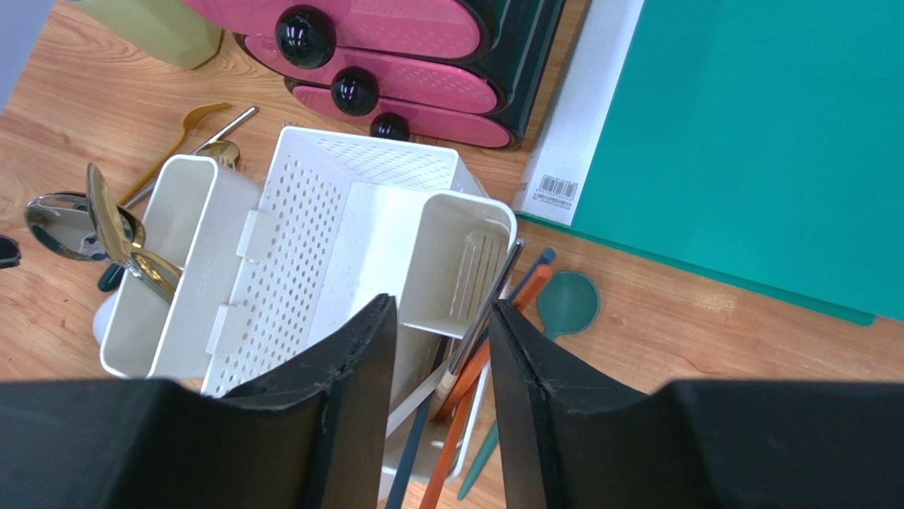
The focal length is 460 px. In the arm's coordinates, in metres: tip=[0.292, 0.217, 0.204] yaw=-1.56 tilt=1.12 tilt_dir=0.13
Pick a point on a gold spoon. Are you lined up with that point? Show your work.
Gold spoon: at (106, 212)
Where the gripper would land, going straight down: (511, 332)
Offset right in the image ~ -0.147 m
Offset up in the image ~ 0.044 m
Image right, in the arm's axes = (cos(yaw), sin(yaw)) = (cos(-1.56), sin(-1.56)) = (0.011, -1.000)
Image up, in the arm's axes = (-sin(yaw), cos(yaw)) = (1.000, 0.011)
Move = offset right * image right + offset up * image up = -0.147 * (0.011, -1.000) + 0.044 * (1.000, 0.011) = (0.042, 0.147) m
New position = tip + move = (0.292, 0.217) + (0.042, 0.147) = (0.334, 0.364) m
Length of the move = sqrt(0.042**2 + 0.147**2) = 0.153 m
Lined up (within 0.02 m)? 0.153 >= 0.02, so no
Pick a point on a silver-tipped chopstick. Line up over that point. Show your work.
Silver-tipped chopstick: at (499, 281)
Where the gripper would land, going straight down: (511, 332)
Offset right in the image ~ 0.010 m (as if seen from straight overhead; perspective puts the point's pixel left of the landing spot)
Offset up in the image ~ 0.017 m
Image right, in the arm's axes = (cos(yaw), sin(yaw)) = (cos(-1.56), sin(-1.56)) = (0.011, -1.000)
Image up, in the arm's axes = (-sin(yaw), cos(yaw)) = (1.000, 0.011)
Move = offset right * image right + offset up * image up = 0.010 * (0.011, -1.000) + 0.017 * (1.000, 0.011) = (0.017, -0.010) m
New position = tip + move = (0.292, 0.217) + (0.017, -0.010) = (0.309, 0.207) m
Length of the move = sqrt(0.017**2 + (-0.010)**2) = 0.01972 m
Lined up before the move (within 0.02 m)? 0.01972 < 0.02, so yes
